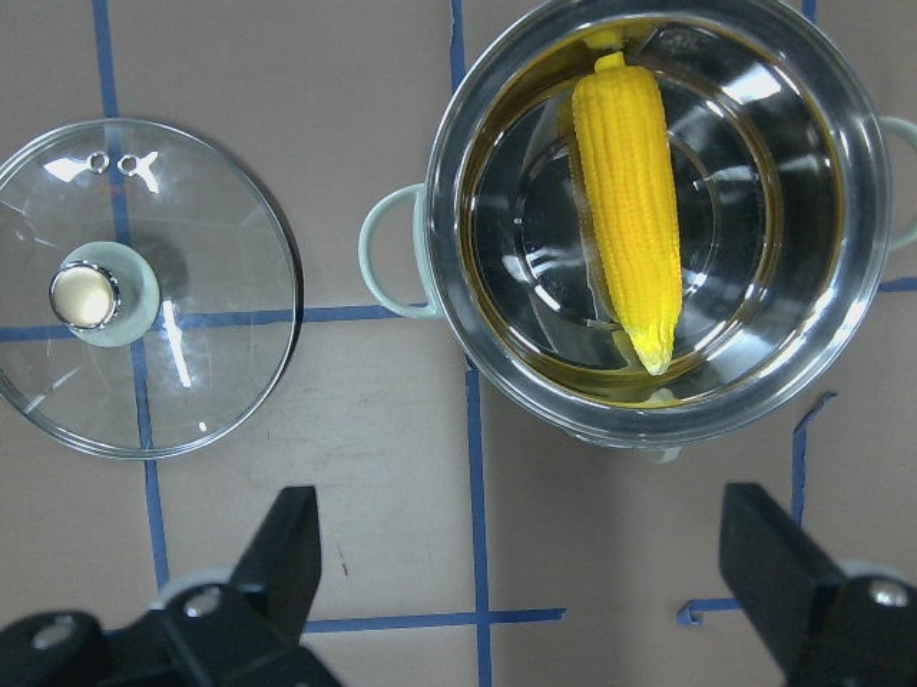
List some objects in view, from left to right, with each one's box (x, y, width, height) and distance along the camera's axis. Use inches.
1. glass pot lid: [0, 119, 301, 340]; 17.2 in
2. stainless steel pot: [360, 0, 531, 448]; 15.4 in
3. yellow corn cob: [572, 53, 110, 322]; 14.6 in

